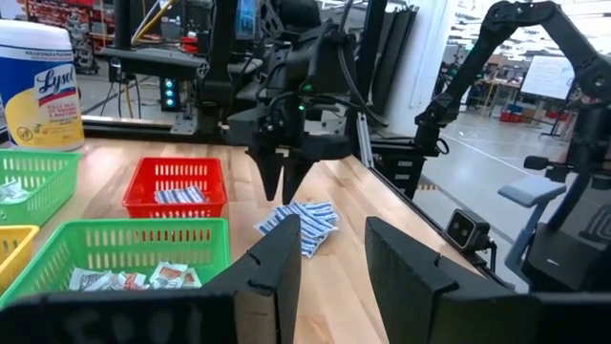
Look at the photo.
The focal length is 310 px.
range to the yellow canister seen at [38, 88]: 490 mm
range to pixel [207, 110]: 698 mm
range to pixel [41, 92]: 493 mm
range to pixel [31, 318]: 36 mm
range to pixel [489, 197]: 2322 mm
range to pixel [76, 79]: 553 mm
